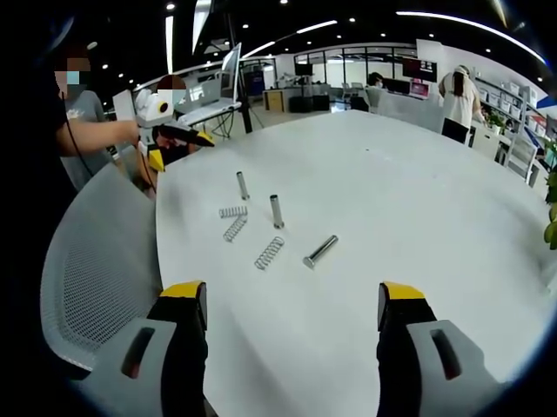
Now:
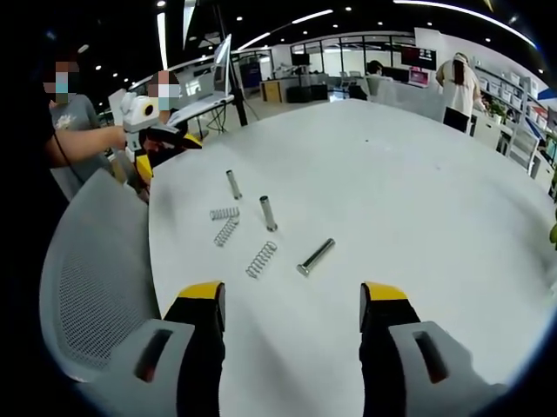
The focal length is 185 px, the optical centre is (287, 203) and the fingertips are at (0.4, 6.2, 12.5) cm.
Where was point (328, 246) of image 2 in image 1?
[332, 242]
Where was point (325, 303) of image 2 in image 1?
[329, 293]
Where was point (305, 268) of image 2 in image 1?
[311, 261]
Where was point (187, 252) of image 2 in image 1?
[196, 247]
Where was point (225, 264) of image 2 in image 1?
[234, 258]
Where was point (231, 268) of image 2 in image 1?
[239, 261]
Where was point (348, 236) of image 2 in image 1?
[350, 234]
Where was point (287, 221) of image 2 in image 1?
[293, 221]
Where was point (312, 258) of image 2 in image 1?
[318, 251]
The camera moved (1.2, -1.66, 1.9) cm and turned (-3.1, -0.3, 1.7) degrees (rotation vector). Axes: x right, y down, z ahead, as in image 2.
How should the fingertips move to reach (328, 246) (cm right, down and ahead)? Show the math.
Match in image 1: (332, 242)
Lens distortion: small
With the camera's turn undone = (332, 242) rotated by (3.1, 0.3, -1.7) degrees = (334, 230)
Shift in y = 230 - 246 = -16 px
Pixels from centre = 230 - 203 = 27 px
Depth = (focal length × move down - pixels from centre × move ahead) / shift = (185 × (-1.66) - 27 × 1.9) / (-16) = (-307.1 - 51.3) / (-16) = -358.4 / (-16) = 22.4 cm
Right of the camera ≈ 5.2 cm
Down from the camera ≈ 5.4 cm
Offset = (right, down, depth) - fingertips = (5.2, 5.4, 22.4) - (0.4, 6.2, 12.5) = (4.8, -0.8, 9.9) cm
Would the fingertips close on that exact spot? no
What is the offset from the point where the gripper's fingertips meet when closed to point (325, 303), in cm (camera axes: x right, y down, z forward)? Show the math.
Match in image 1: (329, 293)
Lens distortion: too large to triangulate
Estimated depth ≈ 17.4 cm
Right of the camera ≈ 4.1 cm
Down from the camera ≈ 10.7 cm
Offset = (right, down, depth) - fingertips = (4.1, 10.7, 17.4) - (0.4, 6.2, 12.5) = (3.7, 4.5, 4.9) cm
Would the fingertips close on that exact spot? no
